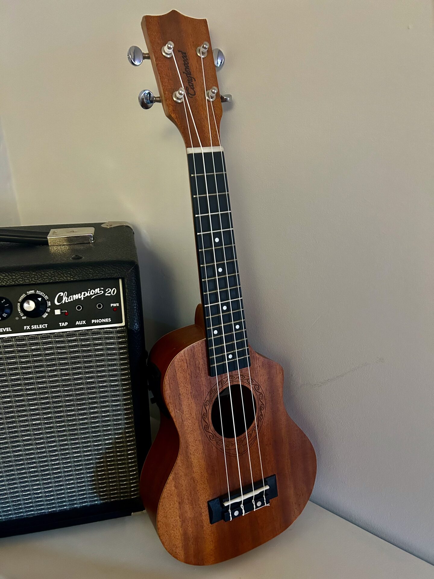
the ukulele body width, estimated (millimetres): 166
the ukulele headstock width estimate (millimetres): 76
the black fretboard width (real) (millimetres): 36
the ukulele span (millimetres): 538
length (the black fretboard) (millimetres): 216
